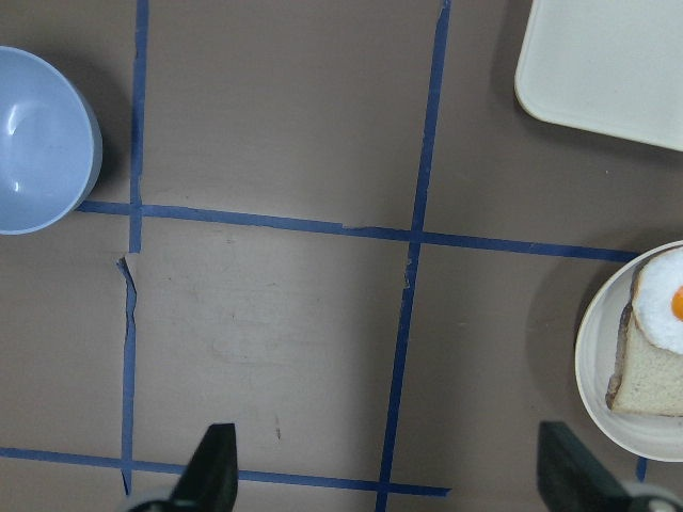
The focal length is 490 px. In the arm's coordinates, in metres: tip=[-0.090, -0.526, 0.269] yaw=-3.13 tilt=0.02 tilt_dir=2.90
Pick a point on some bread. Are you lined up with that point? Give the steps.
Bread: at (646, 383)
Going straight down, the gripper lands at: (355, 287)
Gap right in the picture ≈ 0.250 m
Gap up in the picture ≈ -0.089 m
Picture right, in the arm's axes = (cos(yaw), sin(yaw)) = (cos(-3.13), sin(-3.13)) = (-1.000, -0.012)
Picture up, in the arm's axes = (-sin(yaw), cos(yaw)) = (0.012, -1.000)
Move = gap right × picture right + gap up × picture up = 0.250 × (-1.000, -0.012) + (-0.089) × (0.012, -1.000) = (-0.251, 0.086) m
New position = tip + move = (-0.090, -0.526) + (-0.251, 0.086) = (-0.341, -0.440) m
Length of the move = √((-0.251)² + 0.086²) = 0.265 m
Lined up (within 0.02 m)? 0.265 ≥ 0.02, so no
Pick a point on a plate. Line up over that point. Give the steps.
Plate: at (648, 436)
Going straight down, the gripper lands at: (355, 287)
Gap right in the picture ≈ 0.260 m
Gap up in the picture ≈ -0.143 m
Picture right, in the arm's axes = (cos(yaw), sin(yaw)) = (cos(-3.13), sin(-3.13)) = (-1.000, -0.012)
Picture up, in the arm's axes = (-sin(yaw), cos(yaw)) = (0.012, -1.000)
Move = gap right × picture right + gap up × picture up = 0.260 × (-1.000, -0.012) + (-0.143) × (0.012, -1.000) = (-0.262, 0.140) m
New position = tip + move = (-0.090, -0.526) + (-0.262, 0.140) = (-0.352, -0.386) m
Length of the move = √((-0.262)² + 0.140²) = 0.297 m
Lined up to begin with (within 0.02 m)? 0.297 ≥ 0.02, so no
